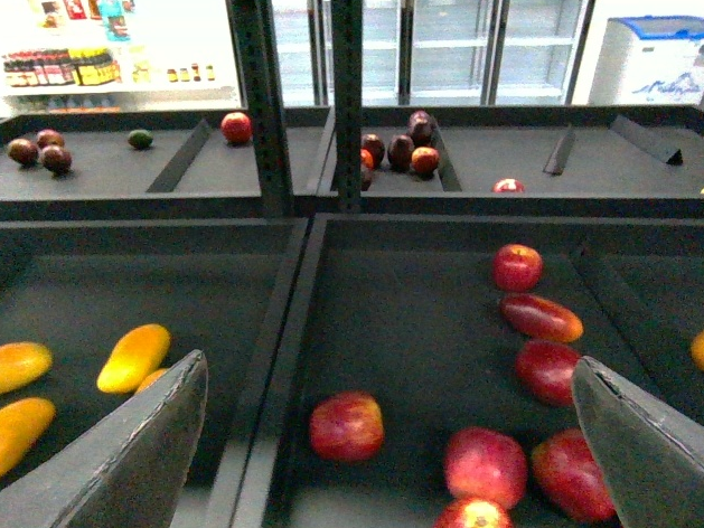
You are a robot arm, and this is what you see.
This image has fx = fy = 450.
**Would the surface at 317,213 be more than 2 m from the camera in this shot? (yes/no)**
no

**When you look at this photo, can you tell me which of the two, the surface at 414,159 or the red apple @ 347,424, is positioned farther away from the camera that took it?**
the surface at 414,159

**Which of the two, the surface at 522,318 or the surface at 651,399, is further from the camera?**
the surface at 522,318

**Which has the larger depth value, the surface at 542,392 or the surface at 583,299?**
the surface at 583,299

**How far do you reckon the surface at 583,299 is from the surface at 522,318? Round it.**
0.18 m

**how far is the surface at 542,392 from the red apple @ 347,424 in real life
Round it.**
0.25 m

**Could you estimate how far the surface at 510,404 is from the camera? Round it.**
0.57 m

